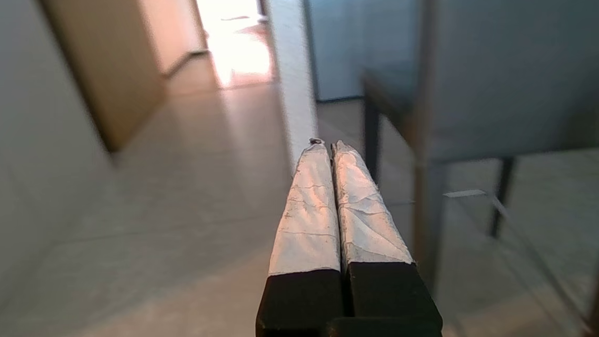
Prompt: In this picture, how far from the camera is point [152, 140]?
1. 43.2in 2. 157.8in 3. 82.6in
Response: 3

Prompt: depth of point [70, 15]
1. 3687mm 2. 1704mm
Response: 2

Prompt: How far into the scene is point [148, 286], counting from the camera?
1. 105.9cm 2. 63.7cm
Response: 1

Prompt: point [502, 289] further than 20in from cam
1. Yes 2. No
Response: 1

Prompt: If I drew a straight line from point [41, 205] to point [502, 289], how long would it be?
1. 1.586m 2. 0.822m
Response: 1

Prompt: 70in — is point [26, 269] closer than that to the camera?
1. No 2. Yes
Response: 2

